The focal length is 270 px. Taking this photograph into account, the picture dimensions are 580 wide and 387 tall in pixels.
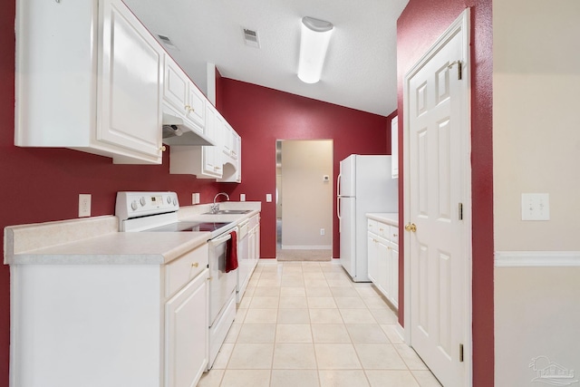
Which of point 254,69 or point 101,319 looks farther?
point 254,69

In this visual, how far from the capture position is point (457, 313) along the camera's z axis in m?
1.46

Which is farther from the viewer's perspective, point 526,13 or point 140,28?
point 140,28

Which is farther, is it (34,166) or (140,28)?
(140,28)

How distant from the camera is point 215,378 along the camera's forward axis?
1710mm

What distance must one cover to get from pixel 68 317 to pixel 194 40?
325 cm

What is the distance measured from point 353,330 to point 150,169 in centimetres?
219

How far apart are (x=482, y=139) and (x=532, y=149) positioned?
198mm

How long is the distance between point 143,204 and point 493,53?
2.26 metres

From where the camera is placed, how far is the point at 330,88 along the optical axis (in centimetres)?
396

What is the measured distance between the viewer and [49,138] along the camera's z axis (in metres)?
1.13

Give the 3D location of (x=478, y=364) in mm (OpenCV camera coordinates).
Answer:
(932, 845, 1316)

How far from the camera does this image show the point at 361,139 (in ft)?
15.0

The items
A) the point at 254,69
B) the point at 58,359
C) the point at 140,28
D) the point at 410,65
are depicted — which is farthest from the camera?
the point at 254,69

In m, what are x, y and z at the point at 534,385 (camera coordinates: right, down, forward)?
(1.12, 0.88, 1.23)

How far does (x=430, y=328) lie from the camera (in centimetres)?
174

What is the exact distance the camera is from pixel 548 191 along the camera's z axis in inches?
47.3

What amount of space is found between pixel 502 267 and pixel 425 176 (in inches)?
29.4

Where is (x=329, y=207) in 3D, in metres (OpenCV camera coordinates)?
(0.84, 0.29, 5.71)

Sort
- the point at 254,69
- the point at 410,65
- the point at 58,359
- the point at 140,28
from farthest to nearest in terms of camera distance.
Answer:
the point at 254,69
the point at 410,65
the point at 140,28
the point at 58,359

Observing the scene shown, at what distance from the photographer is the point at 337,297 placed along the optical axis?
119 inches

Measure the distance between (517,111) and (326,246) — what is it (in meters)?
4.72

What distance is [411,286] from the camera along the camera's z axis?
200 centimetres
